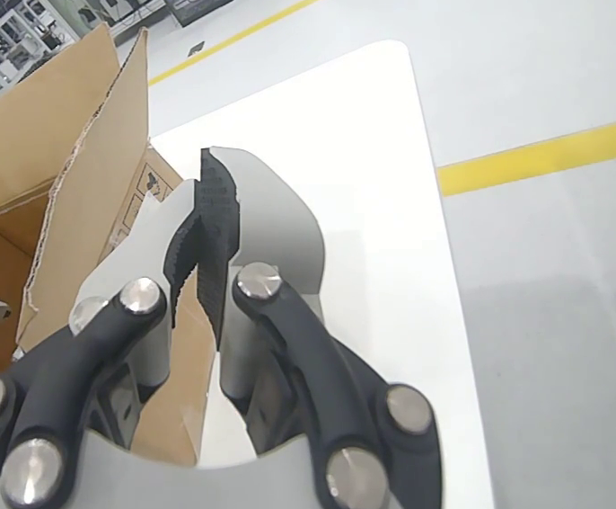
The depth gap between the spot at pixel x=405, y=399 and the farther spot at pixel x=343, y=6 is 75.0 inches.
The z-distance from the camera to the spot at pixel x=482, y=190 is 46.0 inches.
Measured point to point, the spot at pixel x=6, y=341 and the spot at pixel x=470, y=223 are 39.6 inches apart.
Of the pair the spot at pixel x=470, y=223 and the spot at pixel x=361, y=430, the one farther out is the spot at pixel x=470, y=223.
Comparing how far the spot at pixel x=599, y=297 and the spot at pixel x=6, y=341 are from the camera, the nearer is the spot at pixel x=6, y=341.
